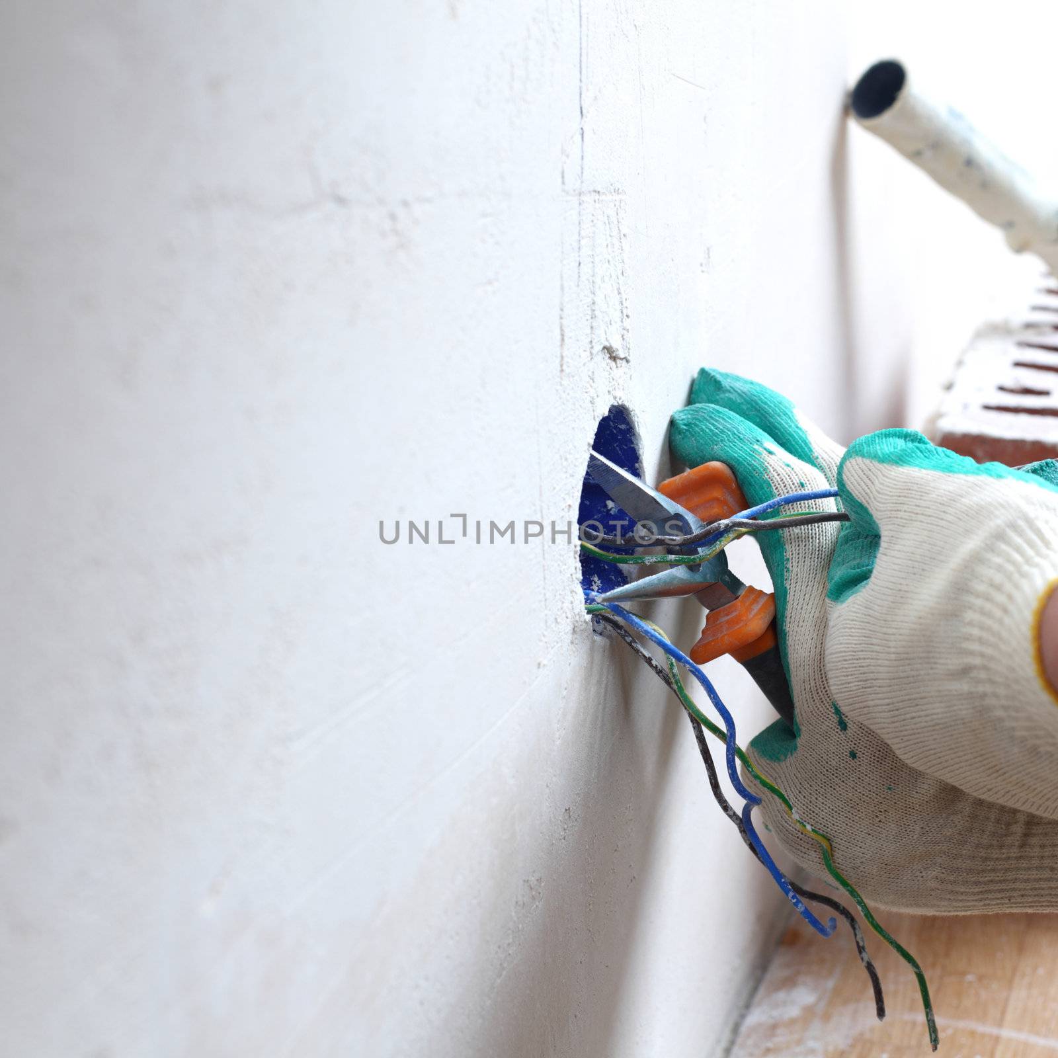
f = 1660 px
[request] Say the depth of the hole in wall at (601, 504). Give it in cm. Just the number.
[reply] 52.0
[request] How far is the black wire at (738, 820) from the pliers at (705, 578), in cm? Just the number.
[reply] 7.5
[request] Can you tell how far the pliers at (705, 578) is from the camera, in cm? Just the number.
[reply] 52.0
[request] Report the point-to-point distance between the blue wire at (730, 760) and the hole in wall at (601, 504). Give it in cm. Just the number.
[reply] 8.9
